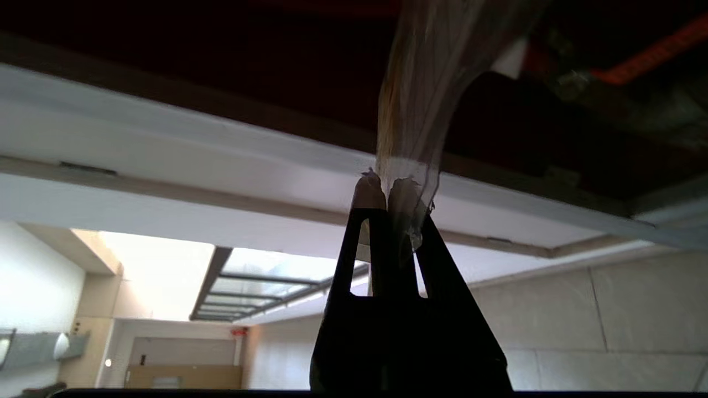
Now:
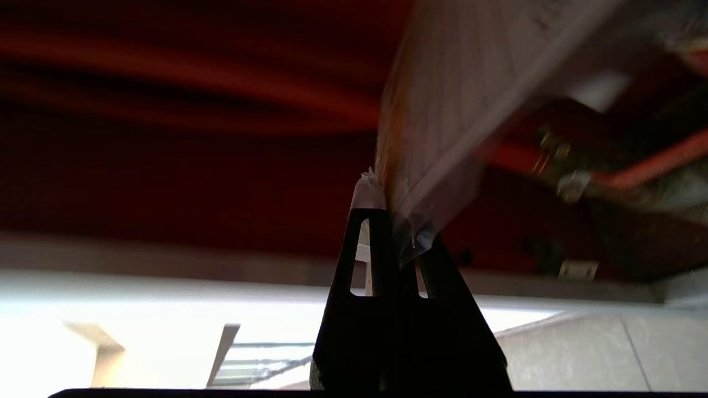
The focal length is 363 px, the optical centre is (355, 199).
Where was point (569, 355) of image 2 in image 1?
[537, 307]
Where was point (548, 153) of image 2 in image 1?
[552, 51]
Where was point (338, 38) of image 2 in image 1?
out of view
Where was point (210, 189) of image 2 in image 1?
[231, 52]
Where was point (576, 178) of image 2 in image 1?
[576, 75]
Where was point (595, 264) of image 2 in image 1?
[578, 174]
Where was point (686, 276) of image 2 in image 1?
[657, 191]
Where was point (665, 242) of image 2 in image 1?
[644, 164]
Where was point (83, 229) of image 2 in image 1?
[113, 64]
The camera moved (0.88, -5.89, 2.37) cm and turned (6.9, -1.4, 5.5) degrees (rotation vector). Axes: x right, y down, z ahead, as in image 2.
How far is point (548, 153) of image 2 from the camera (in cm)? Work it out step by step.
Same point in image 1: (552, 51)
Lens distortion: small
With the camera's turn undone = (552, 51) rotated by (-6.9, 1.4, -5.5) degrees = (542, 81)
Parallax in y = 81 − 153 = -72 px
Pixels from centre = 81 − 199 = -118 px
Depth = (focal length × move down − pixels from centre × move ahead) ÷ parallax = (363 × (-5.89) − (-118) × 2.37) ÷ (-72) = (-2138.07 − (-279.66)) ÷ (-72) = -1858.41 ÷ (-72) = 25.8 cm
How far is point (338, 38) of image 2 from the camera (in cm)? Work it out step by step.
Same point in image 1: out of view, so can't triangulate
Depth ≈ 22.5 cm
